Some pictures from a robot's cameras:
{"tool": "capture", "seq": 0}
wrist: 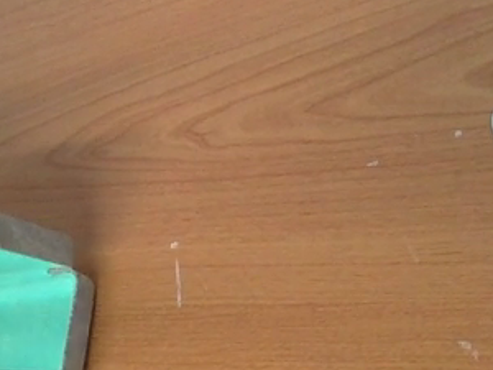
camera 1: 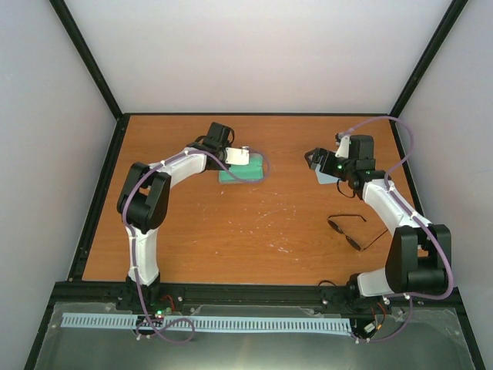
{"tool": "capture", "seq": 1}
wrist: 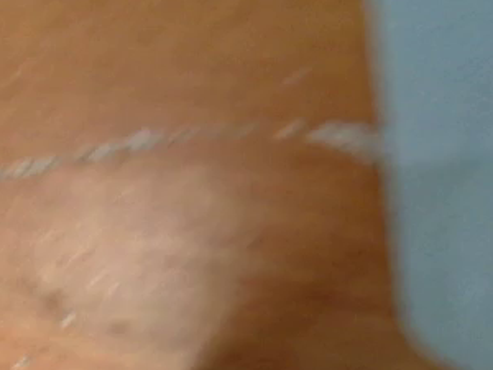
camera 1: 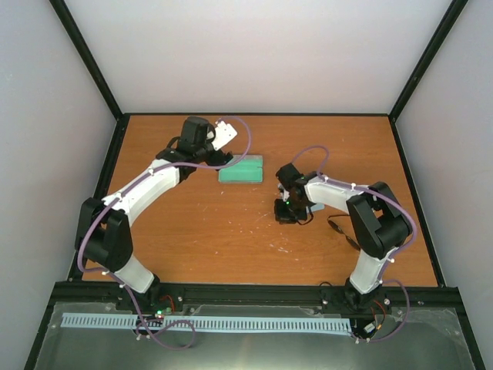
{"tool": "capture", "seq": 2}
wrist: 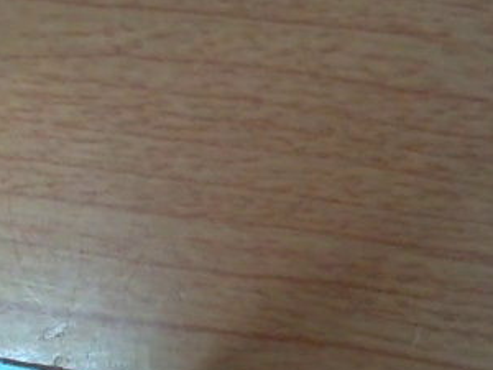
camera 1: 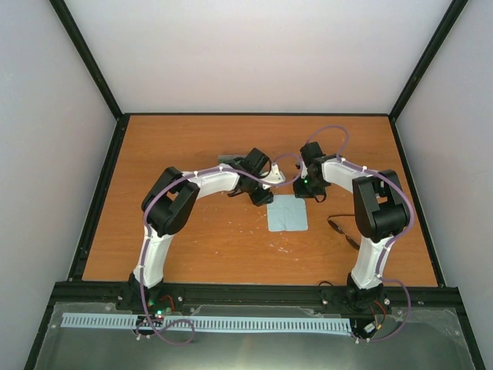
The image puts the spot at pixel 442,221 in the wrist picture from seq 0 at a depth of 25.6cm.
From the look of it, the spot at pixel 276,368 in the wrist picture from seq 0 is 26.5cm from the camera.
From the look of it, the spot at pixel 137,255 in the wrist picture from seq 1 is 8.6cm from the camera.
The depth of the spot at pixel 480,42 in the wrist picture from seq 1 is 6.8cm.
